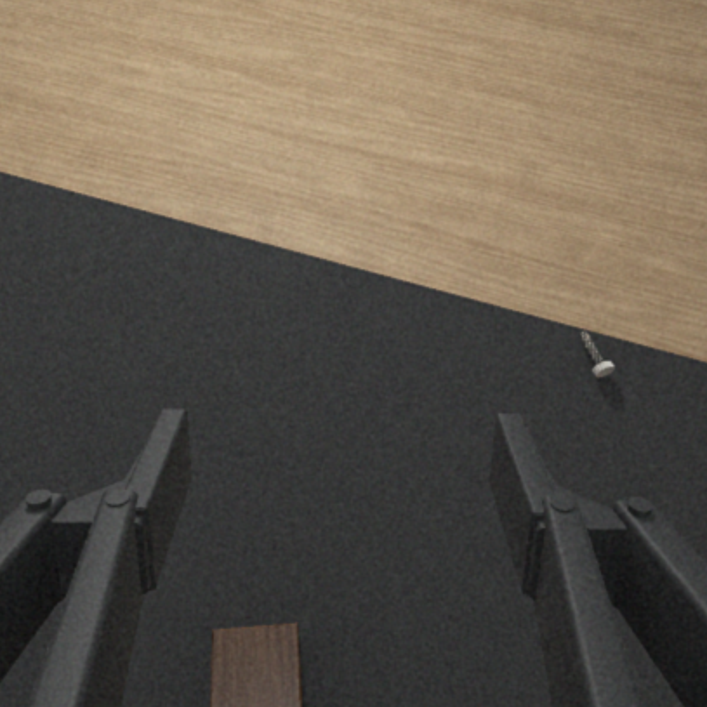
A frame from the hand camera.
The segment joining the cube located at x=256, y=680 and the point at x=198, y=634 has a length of 4.5 cm.
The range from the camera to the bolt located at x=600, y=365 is 36.3 cm.
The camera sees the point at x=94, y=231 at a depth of 40.6 cm.
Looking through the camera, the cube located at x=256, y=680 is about 26.7 cm away.
